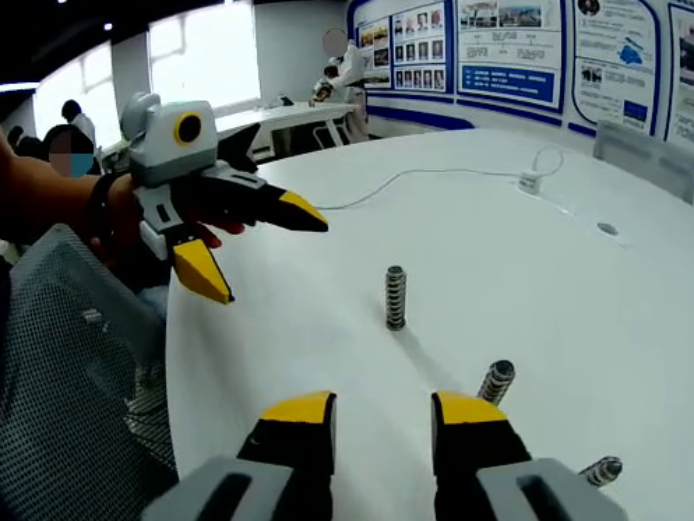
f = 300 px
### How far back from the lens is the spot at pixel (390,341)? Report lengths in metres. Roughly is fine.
0.23 m from the camera.

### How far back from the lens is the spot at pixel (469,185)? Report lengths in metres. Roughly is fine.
0.49 m from the camera.

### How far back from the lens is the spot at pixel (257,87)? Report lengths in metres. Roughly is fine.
3.79 m from the camera.

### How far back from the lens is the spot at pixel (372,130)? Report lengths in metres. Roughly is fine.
4.31 m from the camera.

